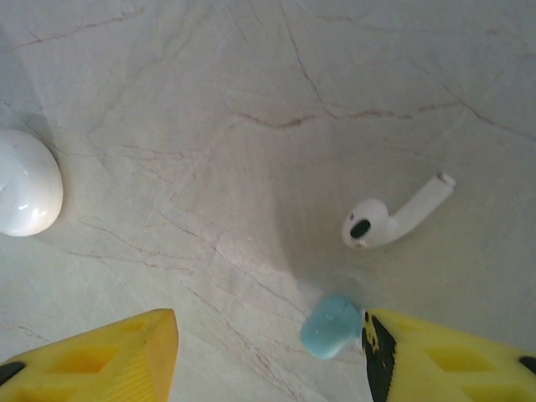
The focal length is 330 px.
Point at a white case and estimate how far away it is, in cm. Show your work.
Location: (25, 195)
Opposite edges: (31, 135), (31, 234)
Size in the image = 234 - 135 = 99 px
Physical size: about 4.6 cm
Distance = focal length * physical size / size in the image = 330 * 4.6 / 99 = 15.3 cm
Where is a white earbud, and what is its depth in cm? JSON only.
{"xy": [406, 221], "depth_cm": 9.6}
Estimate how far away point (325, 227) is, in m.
0.108
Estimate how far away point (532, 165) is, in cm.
8.2
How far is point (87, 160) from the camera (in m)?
0.147
